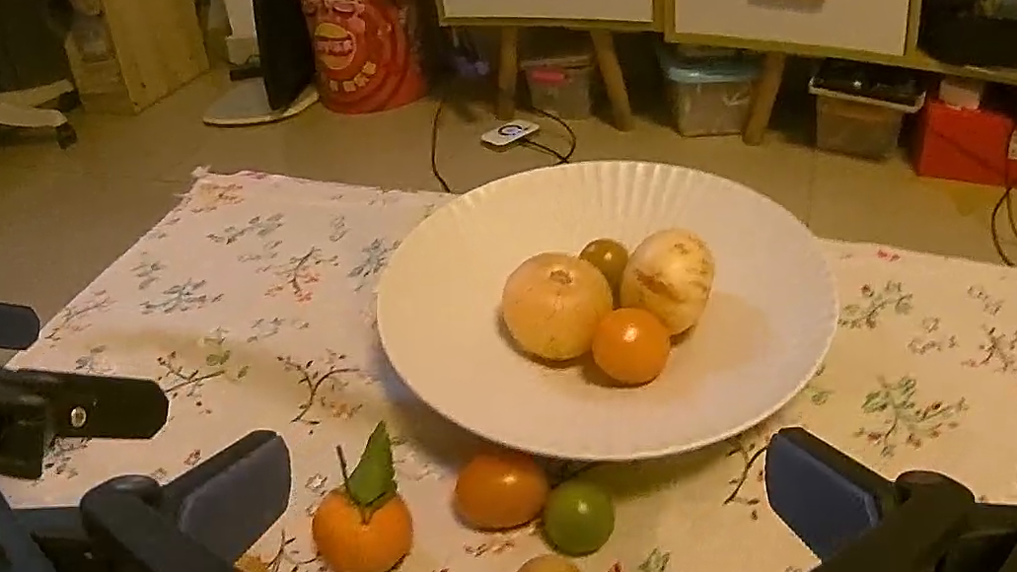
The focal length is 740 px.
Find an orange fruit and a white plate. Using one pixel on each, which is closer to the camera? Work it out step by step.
Orange fruit: at (500, 489), depth: about 26.9 cm
White plate: at (752, 227), depth: about 36.7 cm
Depths: 26.9 < 36.7
Closer to the camera: orange fruit
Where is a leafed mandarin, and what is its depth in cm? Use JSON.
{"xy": [362, 529], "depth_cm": 24.9}
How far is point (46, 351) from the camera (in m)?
0.379
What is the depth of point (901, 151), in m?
1.117
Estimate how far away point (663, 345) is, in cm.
31.4
